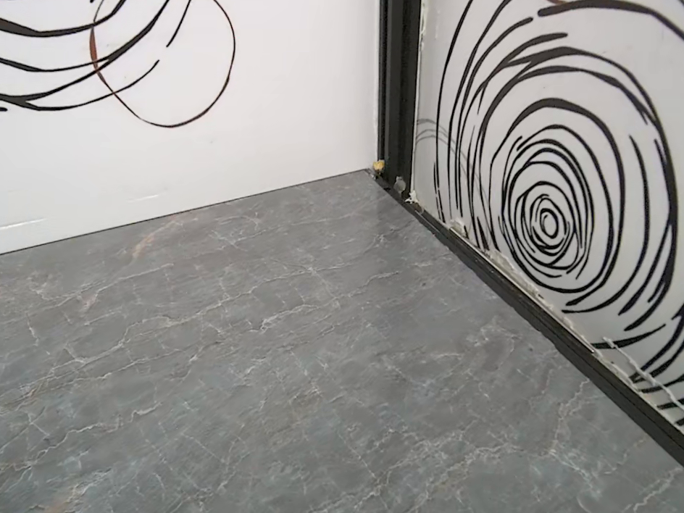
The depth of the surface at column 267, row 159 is 51 centimeters.
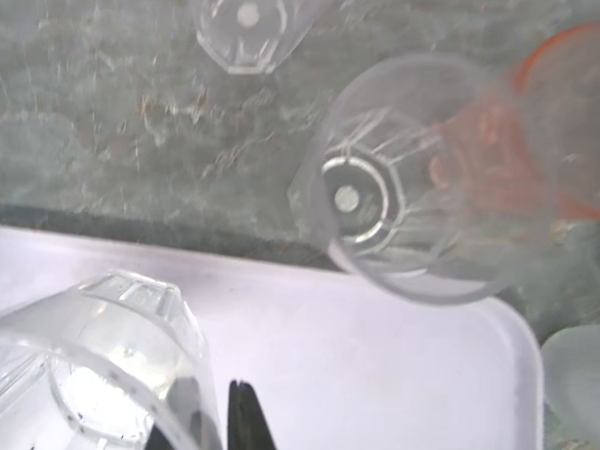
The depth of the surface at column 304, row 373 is 22 centimeters.
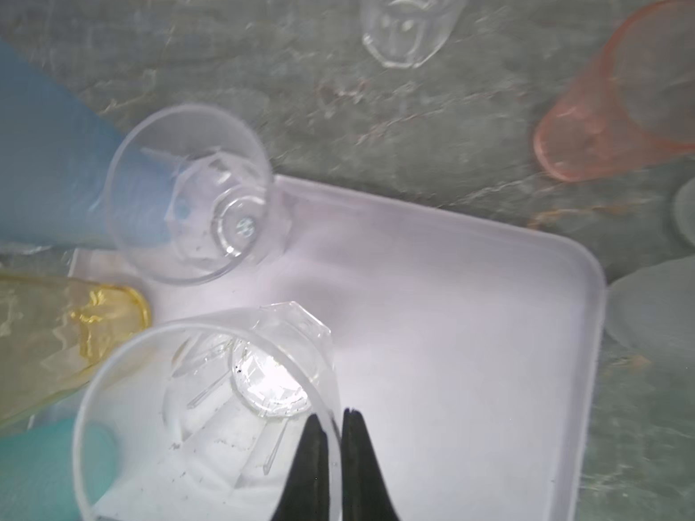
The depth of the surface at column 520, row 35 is 24 centimeters.
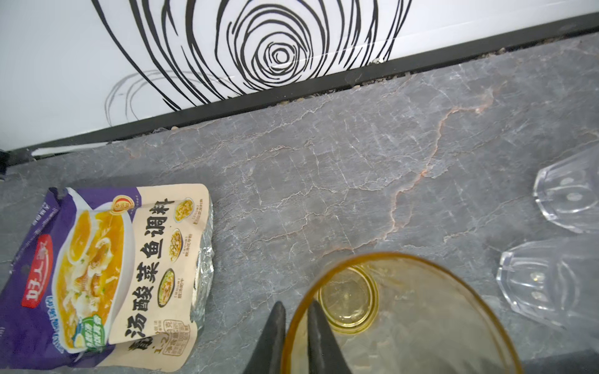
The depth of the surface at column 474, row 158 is 23 centimeters.
